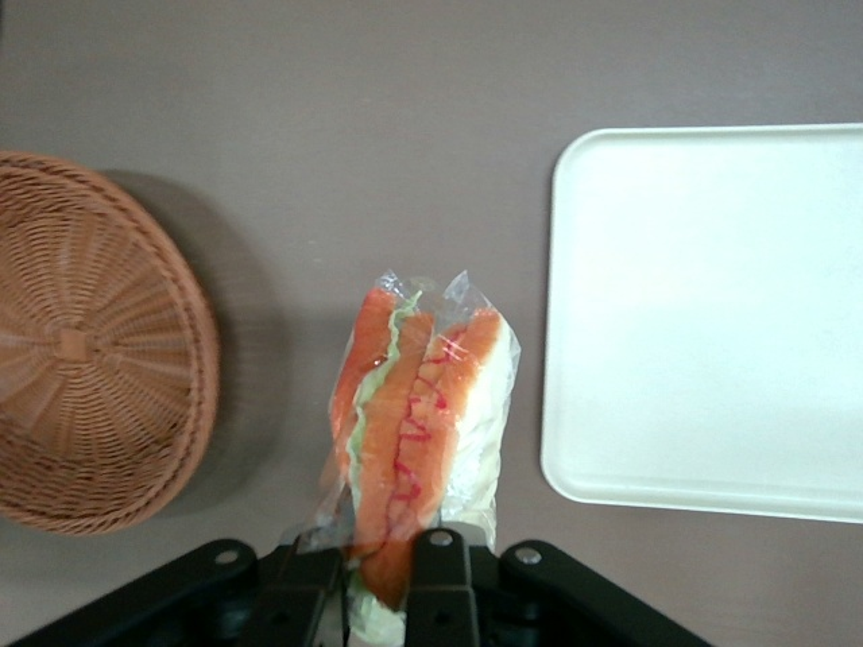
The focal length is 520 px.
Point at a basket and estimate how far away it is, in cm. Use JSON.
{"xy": [95, 356], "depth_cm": 42.3}
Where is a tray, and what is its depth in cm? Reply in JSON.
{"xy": [708, 316], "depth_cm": 36.3}
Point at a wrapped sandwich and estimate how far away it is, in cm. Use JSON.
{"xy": [420, 426], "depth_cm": 13.3}
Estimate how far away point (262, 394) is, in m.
0.43
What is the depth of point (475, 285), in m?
0.39
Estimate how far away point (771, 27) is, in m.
0.33
